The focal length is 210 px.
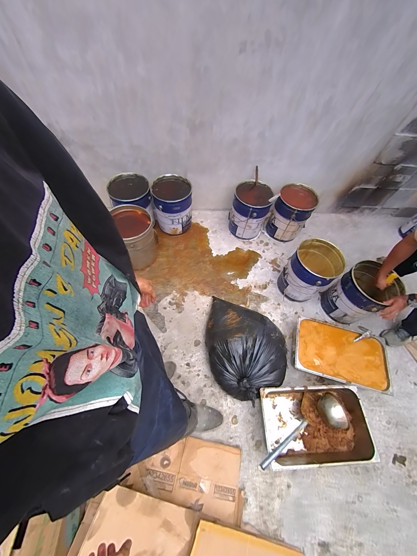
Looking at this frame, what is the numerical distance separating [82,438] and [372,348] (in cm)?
139.2

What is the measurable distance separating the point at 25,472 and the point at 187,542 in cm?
102.1

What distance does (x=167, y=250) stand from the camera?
61.43 inches

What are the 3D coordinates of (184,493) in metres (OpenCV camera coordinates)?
(-0.105, 0.931, 0.902)

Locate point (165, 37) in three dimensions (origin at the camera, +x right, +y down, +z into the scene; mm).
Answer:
(-190, -1074, 935)

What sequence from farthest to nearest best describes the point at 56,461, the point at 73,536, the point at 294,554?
1. the point at 294,554
2. the point at 73,536
3. the point at 56,461

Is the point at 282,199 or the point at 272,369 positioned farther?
the point at 282,199

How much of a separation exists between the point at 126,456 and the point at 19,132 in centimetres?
38.4

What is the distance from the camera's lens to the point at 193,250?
61.69 inches

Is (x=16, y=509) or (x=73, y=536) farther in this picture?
(x=73, y=536)

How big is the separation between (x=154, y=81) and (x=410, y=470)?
225.1cm

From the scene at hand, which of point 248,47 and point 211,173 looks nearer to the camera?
point 248,47

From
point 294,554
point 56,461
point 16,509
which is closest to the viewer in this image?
point 16,509

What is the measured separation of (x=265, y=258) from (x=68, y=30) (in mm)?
1536

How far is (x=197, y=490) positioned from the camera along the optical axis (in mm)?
913

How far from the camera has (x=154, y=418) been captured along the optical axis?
0.49 meters

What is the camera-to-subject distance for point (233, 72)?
1026 mm

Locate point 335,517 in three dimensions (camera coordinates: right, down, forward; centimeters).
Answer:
(54.8, 103.2, 89.9)

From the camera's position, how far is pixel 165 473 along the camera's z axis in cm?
93.3

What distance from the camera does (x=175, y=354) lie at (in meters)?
1.22

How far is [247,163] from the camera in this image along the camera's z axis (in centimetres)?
144.7

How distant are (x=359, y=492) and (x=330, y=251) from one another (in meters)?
1.17

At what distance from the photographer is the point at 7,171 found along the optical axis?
172mm
